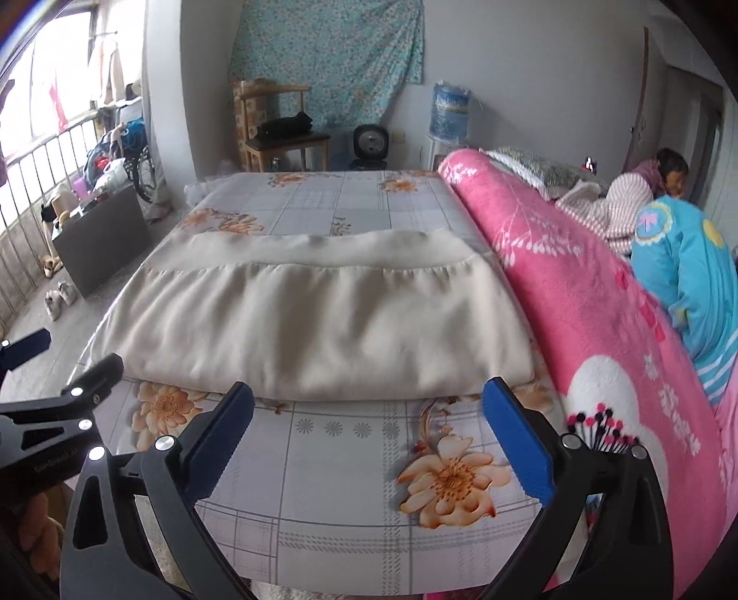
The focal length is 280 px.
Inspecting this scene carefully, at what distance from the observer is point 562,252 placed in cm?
37.5

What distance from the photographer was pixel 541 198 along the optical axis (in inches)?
22.03

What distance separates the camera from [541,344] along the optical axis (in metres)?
0.287

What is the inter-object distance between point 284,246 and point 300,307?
108mm

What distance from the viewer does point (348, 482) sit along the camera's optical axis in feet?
0.621

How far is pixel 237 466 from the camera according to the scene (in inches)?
7.47

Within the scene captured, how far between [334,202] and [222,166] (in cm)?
156.8

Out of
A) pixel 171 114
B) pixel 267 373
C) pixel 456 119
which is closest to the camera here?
pixel 267 373

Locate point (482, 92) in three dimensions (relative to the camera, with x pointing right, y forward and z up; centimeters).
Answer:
(81.3, 144.2, 148.5)

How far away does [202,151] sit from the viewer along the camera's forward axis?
1.376 meters

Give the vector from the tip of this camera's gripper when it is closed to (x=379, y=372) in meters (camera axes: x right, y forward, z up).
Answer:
(0.010, 0.106, -0.020)

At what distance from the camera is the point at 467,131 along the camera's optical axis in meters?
1.648

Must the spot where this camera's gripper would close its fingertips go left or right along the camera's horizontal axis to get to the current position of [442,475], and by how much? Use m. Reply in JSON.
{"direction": "right", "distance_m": 0.060}

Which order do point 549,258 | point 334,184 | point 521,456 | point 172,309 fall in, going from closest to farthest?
1. point 521,456
2. point 172,309
3. point 549,258
4. point 334,184

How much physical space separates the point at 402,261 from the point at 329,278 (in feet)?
0.307

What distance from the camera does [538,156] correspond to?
62.8 centimetres

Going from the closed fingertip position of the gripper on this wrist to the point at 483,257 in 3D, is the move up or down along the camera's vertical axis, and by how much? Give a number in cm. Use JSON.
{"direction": "up", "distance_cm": 9.6}

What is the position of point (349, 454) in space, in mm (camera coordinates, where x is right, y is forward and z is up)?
(-13, 206, -120)

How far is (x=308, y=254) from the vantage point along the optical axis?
0.329 metres

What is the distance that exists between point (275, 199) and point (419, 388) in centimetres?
48.6

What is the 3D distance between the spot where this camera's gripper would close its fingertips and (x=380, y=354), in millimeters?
119

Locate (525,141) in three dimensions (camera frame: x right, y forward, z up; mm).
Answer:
(1211, 1648, 1245)

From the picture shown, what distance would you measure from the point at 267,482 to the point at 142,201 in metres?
2.219

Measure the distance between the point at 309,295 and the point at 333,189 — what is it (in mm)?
385

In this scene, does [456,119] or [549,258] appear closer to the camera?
[549,258]

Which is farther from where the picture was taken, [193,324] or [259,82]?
[259,82]

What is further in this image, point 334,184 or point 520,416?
point 334,184
